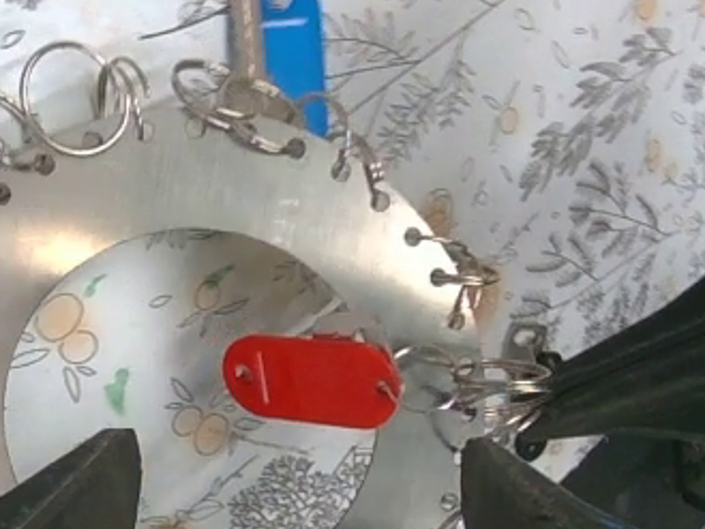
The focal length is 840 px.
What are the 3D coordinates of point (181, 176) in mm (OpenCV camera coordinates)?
(-38, -19, 188)

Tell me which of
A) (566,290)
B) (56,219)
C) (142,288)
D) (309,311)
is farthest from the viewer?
(566,290)

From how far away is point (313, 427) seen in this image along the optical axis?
0.269 metres

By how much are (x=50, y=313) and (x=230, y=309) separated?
0.053 meters

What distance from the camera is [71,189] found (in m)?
0.183

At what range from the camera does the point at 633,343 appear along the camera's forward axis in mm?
196

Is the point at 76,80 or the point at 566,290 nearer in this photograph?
the point at 76,80

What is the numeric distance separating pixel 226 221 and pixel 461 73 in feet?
0.409

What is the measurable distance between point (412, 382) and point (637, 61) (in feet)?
0.692

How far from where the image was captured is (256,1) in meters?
0.217

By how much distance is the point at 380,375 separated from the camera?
0.194 m

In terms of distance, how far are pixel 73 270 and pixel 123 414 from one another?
4.2cm

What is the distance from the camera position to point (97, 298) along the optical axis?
0.690ft

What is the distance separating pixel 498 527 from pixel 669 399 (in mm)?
97

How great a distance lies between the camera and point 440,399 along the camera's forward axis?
0.655ft

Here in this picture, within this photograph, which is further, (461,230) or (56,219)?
(461,230)

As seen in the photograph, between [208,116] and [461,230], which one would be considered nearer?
[208,116]

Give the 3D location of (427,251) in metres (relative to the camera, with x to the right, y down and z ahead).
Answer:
(0.017, -0.003, 0.198)

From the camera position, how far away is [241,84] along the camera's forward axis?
21.4 cm

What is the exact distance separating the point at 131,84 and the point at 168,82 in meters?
0.018

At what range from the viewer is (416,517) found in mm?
202

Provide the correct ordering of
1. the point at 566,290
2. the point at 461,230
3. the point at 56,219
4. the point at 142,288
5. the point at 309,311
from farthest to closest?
the point at 566,290 → the point at 461,230 → the point at 309,311 → the point at 142,288 → the point at 56,219

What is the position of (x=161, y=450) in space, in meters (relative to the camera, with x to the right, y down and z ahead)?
(-0.054, 0.052, 0.231)
